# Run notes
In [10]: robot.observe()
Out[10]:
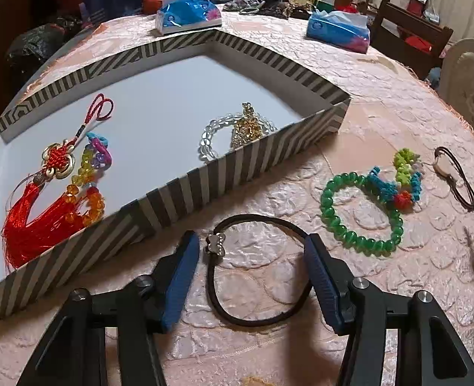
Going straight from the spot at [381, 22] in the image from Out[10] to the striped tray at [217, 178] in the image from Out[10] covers 1143 mm.
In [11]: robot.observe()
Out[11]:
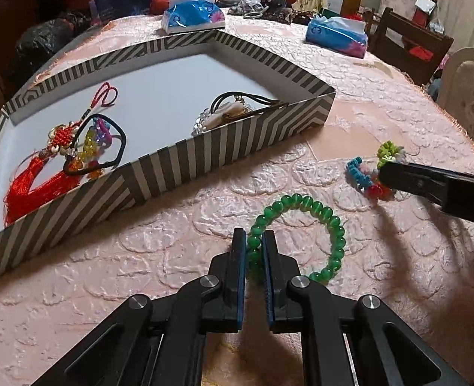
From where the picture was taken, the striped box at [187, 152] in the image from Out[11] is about 131 mm away.
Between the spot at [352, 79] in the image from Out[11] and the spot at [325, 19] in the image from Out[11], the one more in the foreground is the spot at [352, 79] in the image from Out[11].
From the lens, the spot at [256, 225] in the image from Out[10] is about 136 mm away.
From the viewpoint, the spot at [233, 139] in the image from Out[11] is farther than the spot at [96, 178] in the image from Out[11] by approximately 43 mm.
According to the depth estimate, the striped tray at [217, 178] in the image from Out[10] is 127 mm from the camera.
